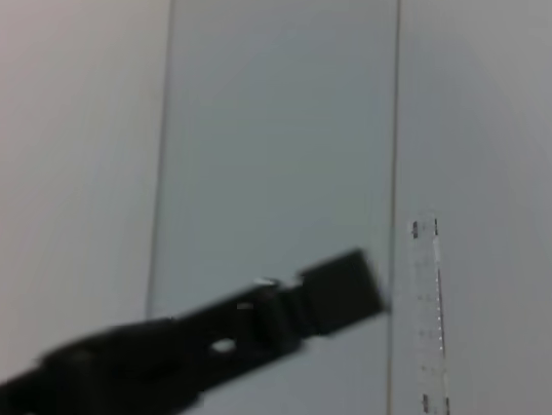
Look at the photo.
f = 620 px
Looking through the camera, the spot at 168,43 is about 77 centimetres away.
The spot at 536,104 has a depth from the camera of 43 centimetres.
The distance from the spot at 320,40 to the spot at 168,43 is 26 centimetres.
Of the spot at 60,218 and the spot at 320,40, the one sitting further away is the spot at 60,218.
In camera coordinates, the spot at 92,2 has a depth of 72 centimetres.
In camera coordinates, the spot at 58,140 has a depth of 70 centimetres.
Along the camera's viewing axis, the spot at 116,102 is 74 centimetres out.
